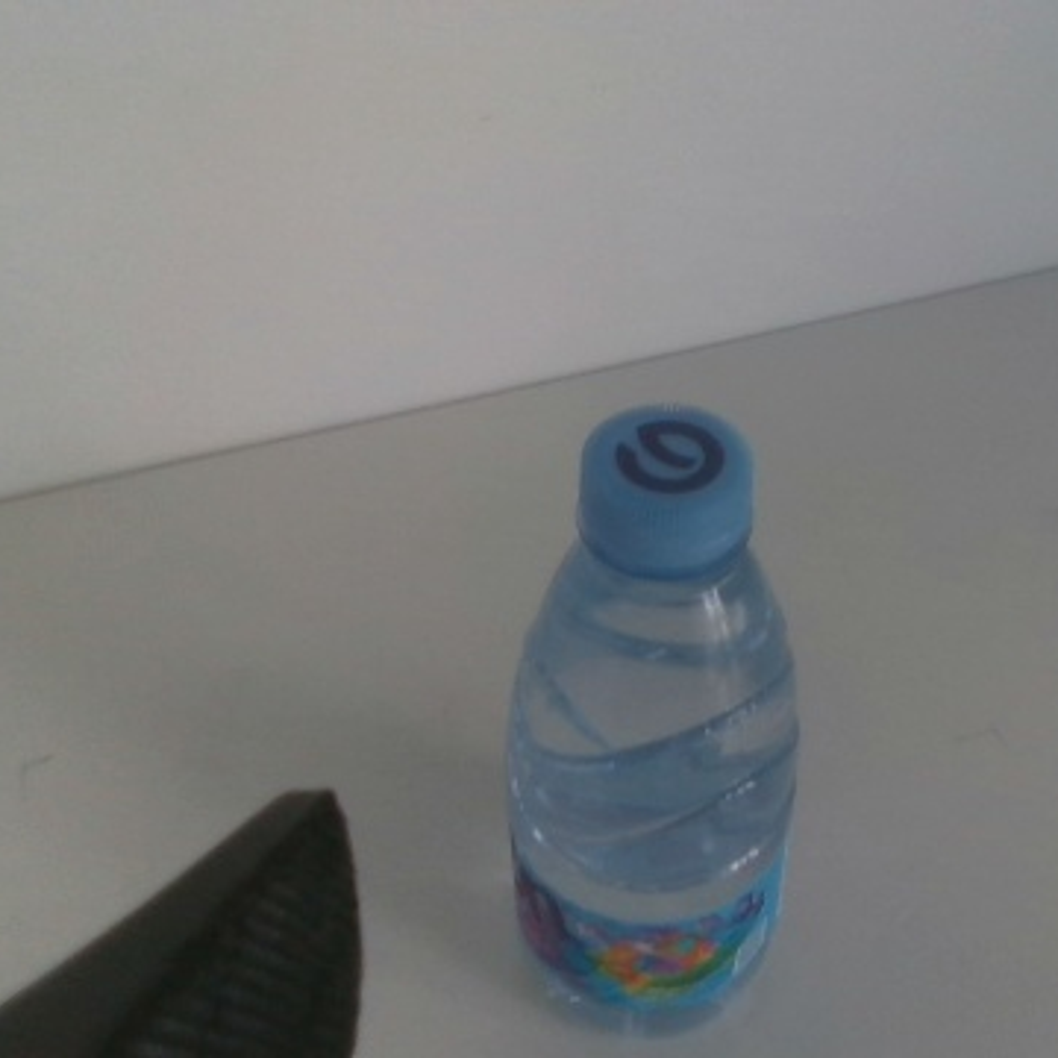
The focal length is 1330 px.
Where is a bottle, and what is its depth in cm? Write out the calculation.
Position in the image: (662, 733)
Opposite edges: (509, 714), (797, 714)
Span in the image = 797 − 509 = 288 px
Actual span ≈ 6.0 cm
Depth = focal length × actual span / span in the image = 1330 × 6.0 / 288 = 27.7 cm
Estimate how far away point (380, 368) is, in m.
0.48
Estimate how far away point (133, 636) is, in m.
0.41
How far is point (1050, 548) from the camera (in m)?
0.47
